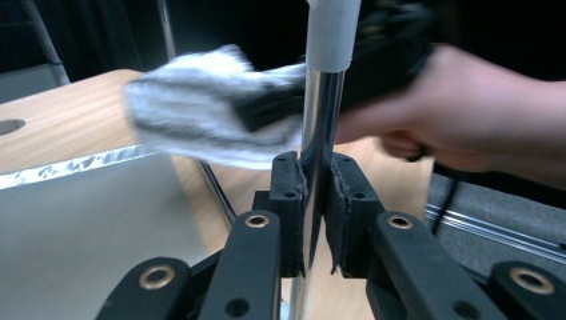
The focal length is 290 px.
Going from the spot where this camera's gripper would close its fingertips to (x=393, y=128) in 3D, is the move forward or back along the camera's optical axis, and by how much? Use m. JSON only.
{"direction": "forward", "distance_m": 0.071}

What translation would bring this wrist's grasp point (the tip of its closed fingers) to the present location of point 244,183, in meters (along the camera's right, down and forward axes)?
(-0.049, 0.016, 0.182)

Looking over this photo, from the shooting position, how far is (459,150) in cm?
18.8

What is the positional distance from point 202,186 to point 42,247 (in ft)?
0.436

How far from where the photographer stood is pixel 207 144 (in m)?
0.220

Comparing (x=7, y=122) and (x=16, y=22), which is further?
(x=16, y=22)

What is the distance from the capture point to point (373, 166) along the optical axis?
1.067ft

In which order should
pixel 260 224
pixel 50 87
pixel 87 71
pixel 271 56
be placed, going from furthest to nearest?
pixel 87 71, pixel 50 87, pixel 271 56, pixel 260 224

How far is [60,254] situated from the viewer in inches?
8.69

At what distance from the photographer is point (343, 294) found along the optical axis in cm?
19.9

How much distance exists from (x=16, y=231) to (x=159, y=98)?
0.549 feet

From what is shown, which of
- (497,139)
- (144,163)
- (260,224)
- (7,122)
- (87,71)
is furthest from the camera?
(87,71)

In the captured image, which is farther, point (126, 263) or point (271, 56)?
point (271, 56)

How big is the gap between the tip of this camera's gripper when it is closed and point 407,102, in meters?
0.100

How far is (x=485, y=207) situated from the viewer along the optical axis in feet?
3.997

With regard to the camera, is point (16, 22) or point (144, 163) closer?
point (144, 163)

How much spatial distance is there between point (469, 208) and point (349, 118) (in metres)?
1.286

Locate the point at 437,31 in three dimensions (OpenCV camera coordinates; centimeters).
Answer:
(9.3, -7.9, 17.5)

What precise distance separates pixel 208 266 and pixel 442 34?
193mm

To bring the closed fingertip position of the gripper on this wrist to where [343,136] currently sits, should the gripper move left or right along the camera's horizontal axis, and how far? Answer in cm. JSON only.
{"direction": "right", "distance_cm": 3.1}

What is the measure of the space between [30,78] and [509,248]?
7.152ft

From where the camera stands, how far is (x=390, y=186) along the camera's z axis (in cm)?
29.6

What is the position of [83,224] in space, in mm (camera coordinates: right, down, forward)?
(-171, 55, 245)

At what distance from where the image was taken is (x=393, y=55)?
15.8 cm

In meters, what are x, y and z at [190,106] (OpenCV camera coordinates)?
(-0.068, -0.040, 0.212)

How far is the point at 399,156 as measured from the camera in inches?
8.73

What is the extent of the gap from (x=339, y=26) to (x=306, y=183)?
0.046 metres
